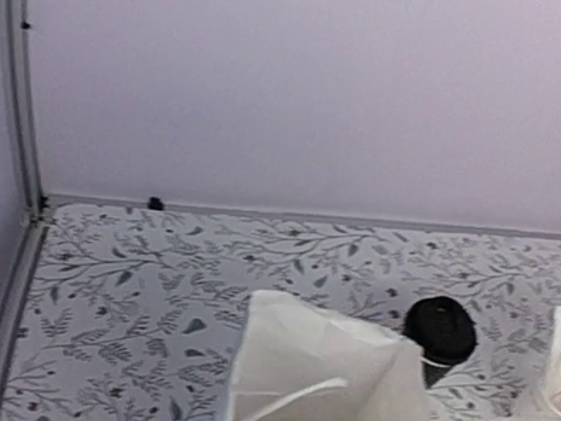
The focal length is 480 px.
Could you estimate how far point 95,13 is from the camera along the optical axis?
1.776 ft

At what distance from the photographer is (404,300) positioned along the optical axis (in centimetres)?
68.1

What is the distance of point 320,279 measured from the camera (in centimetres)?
68.3

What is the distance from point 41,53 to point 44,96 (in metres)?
0.065

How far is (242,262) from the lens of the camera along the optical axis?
678 mm

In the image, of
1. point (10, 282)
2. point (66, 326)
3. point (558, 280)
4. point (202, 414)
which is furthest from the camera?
point (558, 280)

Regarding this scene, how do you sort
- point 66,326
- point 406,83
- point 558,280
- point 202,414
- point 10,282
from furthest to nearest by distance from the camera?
point 558,280
point 406,83
point 10,282
point 66,326
point 202,414

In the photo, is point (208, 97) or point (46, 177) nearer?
point (208, 97)

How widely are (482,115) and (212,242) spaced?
1.497 ft

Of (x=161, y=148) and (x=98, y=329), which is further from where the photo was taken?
(x=161, y=148)

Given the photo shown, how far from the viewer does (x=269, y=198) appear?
772 mm

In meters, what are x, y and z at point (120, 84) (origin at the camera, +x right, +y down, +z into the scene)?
(-0.216, -0.168, 0.612)

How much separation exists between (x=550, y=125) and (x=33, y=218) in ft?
2.801

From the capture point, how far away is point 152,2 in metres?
0.542

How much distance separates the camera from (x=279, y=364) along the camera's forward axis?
343mm

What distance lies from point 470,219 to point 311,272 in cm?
36.0

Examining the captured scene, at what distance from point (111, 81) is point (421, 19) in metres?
0.421

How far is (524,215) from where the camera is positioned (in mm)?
868

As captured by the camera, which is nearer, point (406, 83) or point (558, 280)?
point (406, 83)

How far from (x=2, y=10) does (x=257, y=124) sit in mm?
381

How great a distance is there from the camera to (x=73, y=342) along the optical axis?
527 millimetres

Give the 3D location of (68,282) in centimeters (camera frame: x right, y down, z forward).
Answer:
(-27.7, 9.4, 58.8)

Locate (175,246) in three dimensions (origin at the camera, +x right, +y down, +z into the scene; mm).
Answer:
(-149, 51, 674)
